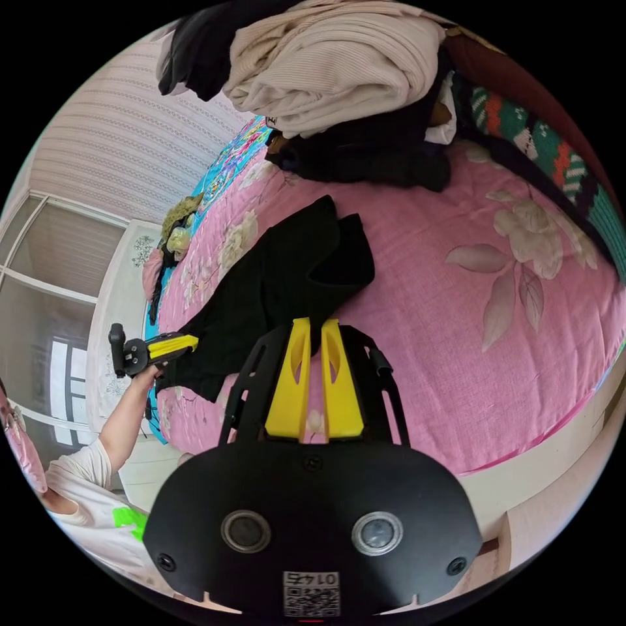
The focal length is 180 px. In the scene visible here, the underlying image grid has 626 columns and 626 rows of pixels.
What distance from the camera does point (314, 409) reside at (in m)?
0.18

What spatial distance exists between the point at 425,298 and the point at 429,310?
1.1cm

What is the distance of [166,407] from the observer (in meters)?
0.53

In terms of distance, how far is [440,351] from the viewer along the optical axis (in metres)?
0.12

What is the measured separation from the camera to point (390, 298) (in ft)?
0.52

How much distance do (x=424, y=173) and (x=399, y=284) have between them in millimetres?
129

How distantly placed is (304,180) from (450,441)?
1.365 feet

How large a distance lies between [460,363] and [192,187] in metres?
2.16

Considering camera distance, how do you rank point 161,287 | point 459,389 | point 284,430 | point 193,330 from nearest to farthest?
1. point 284,430
2. point 459,389
3. point 193,330
4. point 161,287

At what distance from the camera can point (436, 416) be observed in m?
0.12

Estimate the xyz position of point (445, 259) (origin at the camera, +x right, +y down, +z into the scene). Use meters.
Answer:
(0.116, -0.054, 0.132)

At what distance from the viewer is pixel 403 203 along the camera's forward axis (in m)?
0.16

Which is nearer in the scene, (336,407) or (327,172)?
(336,407)

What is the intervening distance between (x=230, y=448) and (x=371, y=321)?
5.84 inches

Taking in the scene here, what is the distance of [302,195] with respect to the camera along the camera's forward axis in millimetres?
270

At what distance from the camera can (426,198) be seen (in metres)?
0.15

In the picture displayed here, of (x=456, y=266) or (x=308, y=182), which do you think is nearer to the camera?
(x=456, y=266)

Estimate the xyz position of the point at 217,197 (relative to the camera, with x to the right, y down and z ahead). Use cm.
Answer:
(-40.3, -51.1, 59.9)

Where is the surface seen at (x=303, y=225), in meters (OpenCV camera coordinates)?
(-0.015, -0.129, 0.232)

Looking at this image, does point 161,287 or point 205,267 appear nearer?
point 205,267

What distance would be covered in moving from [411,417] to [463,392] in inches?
1.88

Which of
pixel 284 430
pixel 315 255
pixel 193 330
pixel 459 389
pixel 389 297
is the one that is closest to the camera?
pixel 284 430

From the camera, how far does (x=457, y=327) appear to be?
0.12 meters
